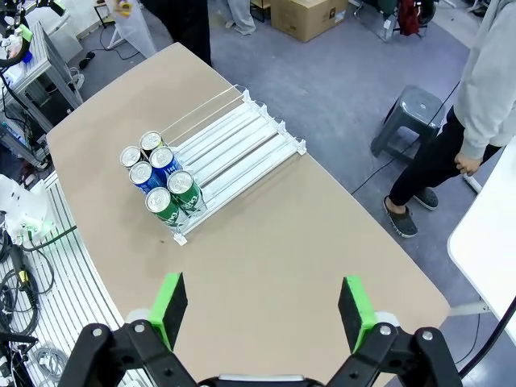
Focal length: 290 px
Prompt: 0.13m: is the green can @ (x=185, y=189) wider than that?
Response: No

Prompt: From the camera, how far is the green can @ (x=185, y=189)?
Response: It's roughly 0.538m from the lens.

